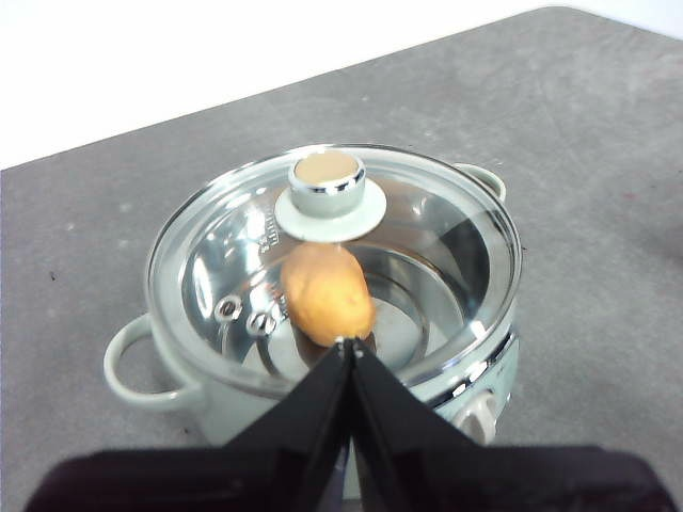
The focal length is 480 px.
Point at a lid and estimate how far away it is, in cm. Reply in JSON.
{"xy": [432, 240], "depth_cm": 40.1}
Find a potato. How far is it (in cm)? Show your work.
Position in the image: (331, 306)
Edges: (288, 301), (366, 283)
Span in pixels = sqrt((366 - 288)**2 + (301 - 283)**2) = 80 px
Actual span ~ 5.7 cm
Distance = focal length * actual span / span in pixels = 480 * 5.7 / 80 = 34.2 cm
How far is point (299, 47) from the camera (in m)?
0.795
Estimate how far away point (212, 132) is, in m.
0.722
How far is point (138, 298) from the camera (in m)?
0.486
